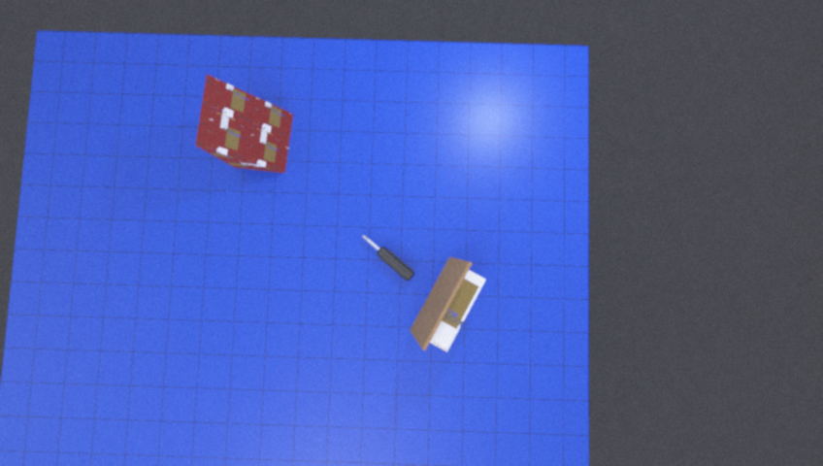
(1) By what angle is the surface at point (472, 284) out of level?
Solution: 0 deg
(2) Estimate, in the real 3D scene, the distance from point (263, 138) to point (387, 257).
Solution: 270 millimetres
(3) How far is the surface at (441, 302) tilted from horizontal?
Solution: 79 deg
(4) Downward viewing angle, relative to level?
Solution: 85 deg
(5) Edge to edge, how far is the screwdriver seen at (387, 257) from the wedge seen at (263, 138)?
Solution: 168 millimetres
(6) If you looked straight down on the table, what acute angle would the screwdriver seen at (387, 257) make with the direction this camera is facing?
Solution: 47 deg
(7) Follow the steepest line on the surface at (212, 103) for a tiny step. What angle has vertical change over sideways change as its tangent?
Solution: 58 deg
